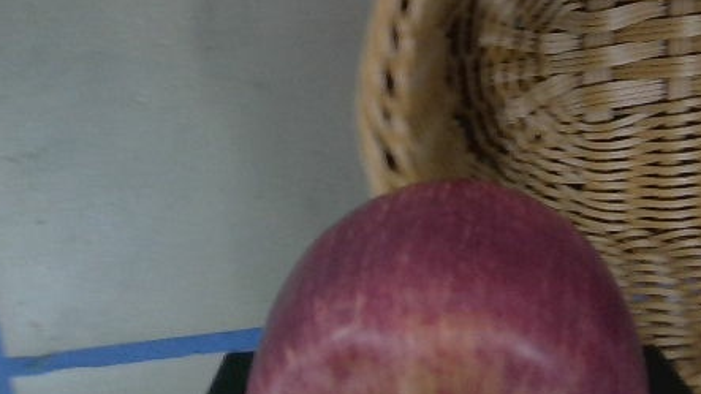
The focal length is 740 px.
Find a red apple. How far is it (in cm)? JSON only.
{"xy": [451, 348], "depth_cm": 12.8}
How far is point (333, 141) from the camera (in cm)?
30.9
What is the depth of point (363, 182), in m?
0.315
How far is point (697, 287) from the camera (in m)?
0.299
